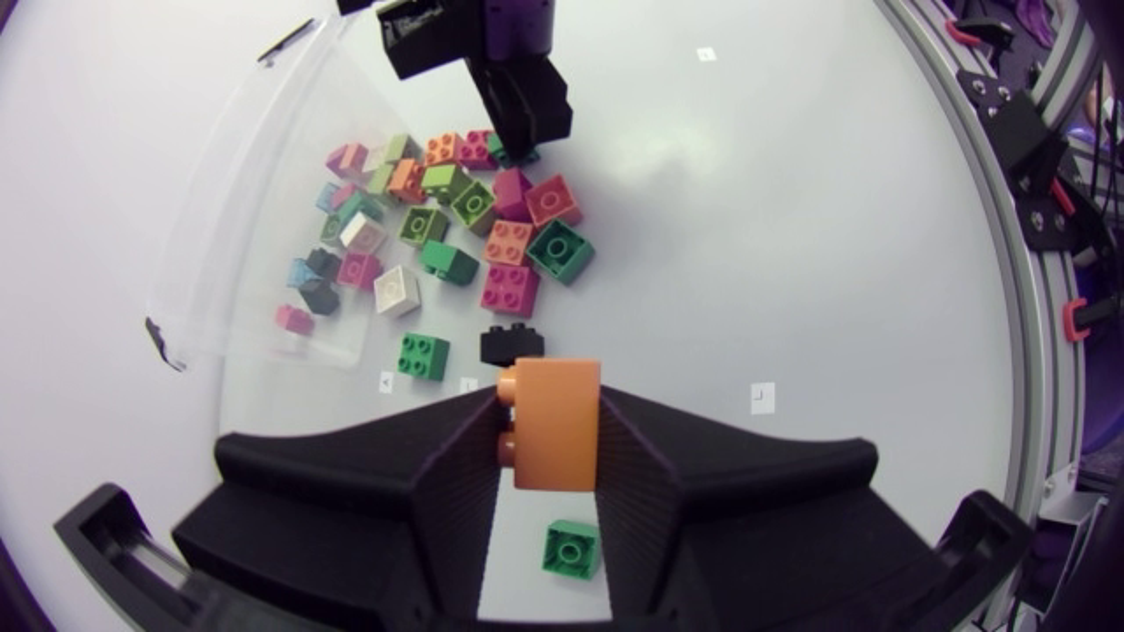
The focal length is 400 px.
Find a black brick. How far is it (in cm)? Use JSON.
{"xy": [511, 343], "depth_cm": 24.2}
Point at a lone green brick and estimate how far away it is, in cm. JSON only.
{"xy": [569, 548], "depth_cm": 20.4}
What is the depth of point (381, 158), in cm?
32.1
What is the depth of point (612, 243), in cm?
27.1
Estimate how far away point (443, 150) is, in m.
0.336
